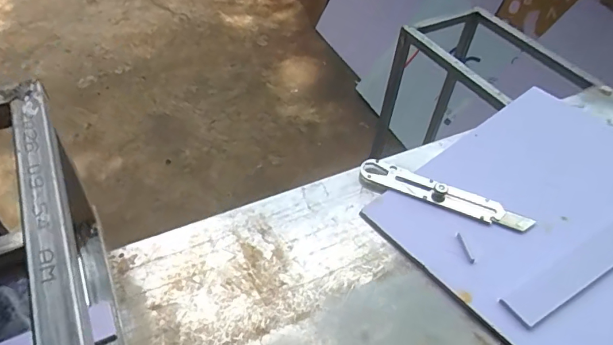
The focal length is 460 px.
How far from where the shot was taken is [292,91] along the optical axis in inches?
66.18

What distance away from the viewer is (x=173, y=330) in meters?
0.35

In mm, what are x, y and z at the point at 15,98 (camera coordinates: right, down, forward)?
(-189, -48, 287)

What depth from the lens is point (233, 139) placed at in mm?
1541

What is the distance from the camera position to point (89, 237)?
1.236ft

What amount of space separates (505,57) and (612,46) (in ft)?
0.96

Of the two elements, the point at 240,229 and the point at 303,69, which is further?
the point at 303,69

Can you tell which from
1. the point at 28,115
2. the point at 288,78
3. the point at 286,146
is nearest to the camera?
the point at 28,115

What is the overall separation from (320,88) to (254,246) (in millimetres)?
1351

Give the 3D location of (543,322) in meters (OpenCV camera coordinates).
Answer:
(0.177, 0.112, 0.359)

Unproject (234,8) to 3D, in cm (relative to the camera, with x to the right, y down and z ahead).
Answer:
(-33.0, -74.5, 205.4)

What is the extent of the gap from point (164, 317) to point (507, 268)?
27.8 centimetres

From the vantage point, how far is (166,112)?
164.3 centimetres

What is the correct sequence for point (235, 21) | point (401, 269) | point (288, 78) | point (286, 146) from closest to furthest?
point (401, 269)
point (286, 146)
point (288, 78)
point (235, 21)

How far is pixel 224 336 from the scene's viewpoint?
1.153 feet

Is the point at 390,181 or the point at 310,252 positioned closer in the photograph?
the point at 310,252

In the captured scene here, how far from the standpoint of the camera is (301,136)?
5.148 feet

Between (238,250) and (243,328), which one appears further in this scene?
(238,250)

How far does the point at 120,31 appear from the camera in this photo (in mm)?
1912

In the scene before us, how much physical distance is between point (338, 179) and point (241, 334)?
17.9cm

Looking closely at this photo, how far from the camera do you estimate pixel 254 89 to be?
5.549 feet

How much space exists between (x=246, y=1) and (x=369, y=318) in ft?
6.51

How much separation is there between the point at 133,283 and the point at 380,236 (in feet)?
0.71
